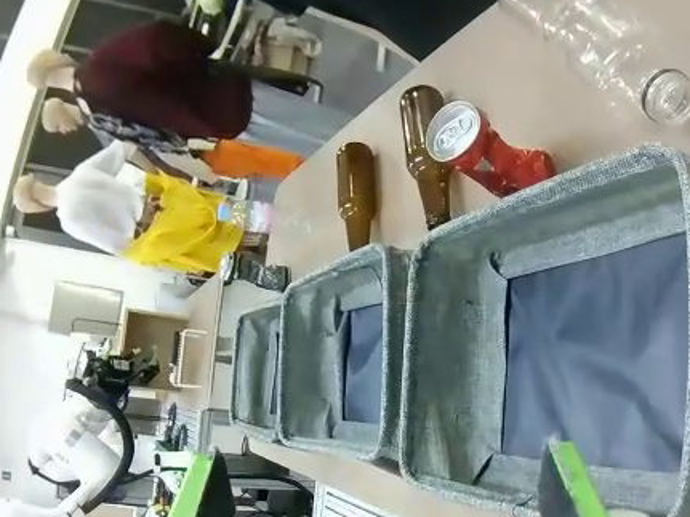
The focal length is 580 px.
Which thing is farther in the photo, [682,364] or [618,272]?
[618,272]

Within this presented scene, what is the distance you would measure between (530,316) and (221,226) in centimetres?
236.6

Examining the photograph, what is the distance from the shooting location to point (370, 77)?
325.1cm

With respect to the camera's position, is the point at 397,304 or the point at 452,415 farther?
the point at 397,304

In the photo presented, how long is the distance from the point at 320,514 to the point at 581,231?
0.932m

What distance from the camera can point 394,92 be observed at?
85.1 centimetres

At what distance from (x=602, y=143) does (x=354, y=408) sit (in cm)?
47.5

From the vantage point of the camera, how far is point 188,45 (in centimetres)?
213.6

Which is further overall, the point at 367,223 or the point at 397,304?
the point at 367,223

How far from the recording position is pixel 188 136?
2274mm

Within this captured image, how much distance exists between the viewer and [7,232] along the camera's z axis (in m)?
5.412

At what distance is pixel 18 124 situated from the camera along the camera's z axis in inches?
175.26

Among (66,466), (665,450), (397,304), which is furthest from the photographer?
(66,466)

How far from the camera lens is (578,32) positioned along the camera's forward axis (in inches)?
19.68

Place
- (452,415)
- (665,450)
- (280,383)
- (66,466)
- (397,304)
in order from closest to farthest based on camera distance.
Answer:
1. (665,450)
2. (452,415)
3. (397,304)
4. (280,383)
5. (66,466)

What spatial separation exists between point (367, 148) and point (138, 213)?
199.3 cm

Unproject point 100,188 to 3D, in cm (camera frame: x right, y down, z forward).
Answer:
(-113.5, -34.2, 253.7)

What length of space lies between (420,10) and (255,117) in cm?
169.4

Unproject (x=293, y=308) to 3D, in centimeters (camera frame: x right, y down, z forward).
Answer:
(-7.3, 7.0, 81.8)

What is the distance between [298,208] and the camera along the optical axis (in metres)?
1.161

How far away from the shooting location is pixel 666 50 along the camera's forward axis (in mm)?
398

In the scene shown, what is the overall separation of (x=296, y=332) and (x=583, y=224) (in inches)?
18.92

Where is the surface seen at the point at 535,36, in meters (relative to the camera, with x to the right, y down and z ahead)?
(0.196, -0.237, 0.561)
